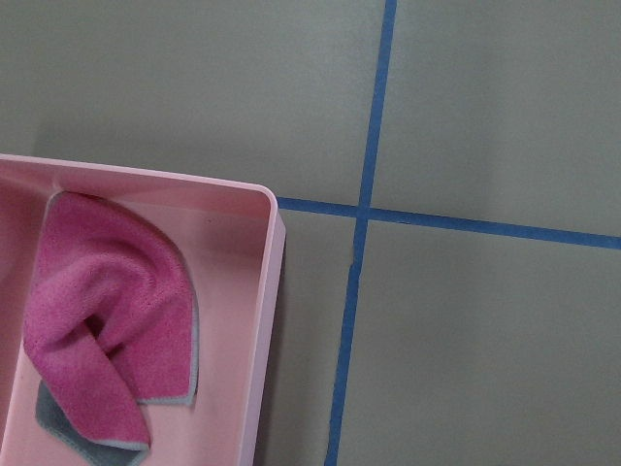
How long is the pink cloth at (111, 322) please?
19.0 cm
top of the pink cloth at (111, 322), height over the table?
6.3 cm
